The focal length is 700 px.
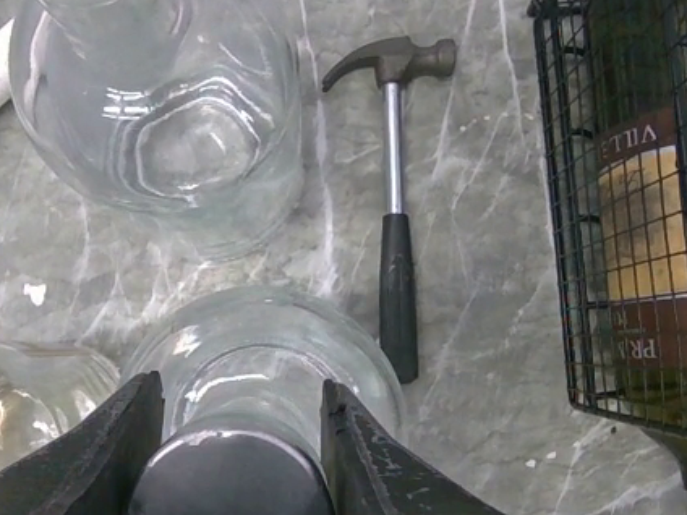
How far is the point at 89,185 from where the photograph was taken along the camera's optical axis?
221mm

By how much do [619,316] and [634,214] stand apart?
0.043 meters

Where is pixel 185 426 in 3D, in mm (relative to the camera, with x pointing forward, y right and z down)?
(105, -24, 26)

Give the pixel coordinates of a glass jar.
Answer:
(271, 357)

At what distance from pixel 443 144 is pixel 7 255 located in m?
0.227

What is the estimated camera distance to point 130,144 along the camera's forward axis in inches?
8.24

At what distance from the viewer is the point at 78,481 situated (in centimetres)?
8.4

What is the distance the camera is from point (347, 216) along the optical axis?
0.354 m

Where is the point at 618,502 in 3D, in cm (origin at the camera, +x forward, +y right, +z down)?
(34.3, 13.2, 11.9)

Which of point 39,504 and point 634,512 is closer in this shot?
point 39,504

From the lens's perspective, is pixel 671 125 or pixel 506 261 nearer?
pixel 671 125

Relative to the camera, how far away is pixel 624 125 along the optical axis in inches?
11.96

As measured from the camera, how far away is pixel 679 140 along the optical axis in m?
0.282

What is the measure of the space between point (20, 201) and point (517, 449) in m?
0.277

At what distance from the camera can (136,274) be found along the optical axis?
34.3cm

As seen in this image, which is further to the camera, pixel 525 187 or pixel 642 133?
pixel 525 187

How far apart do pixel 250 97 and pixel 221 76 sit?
0.013 m

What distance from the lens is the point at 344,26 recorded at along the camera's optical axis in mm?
366
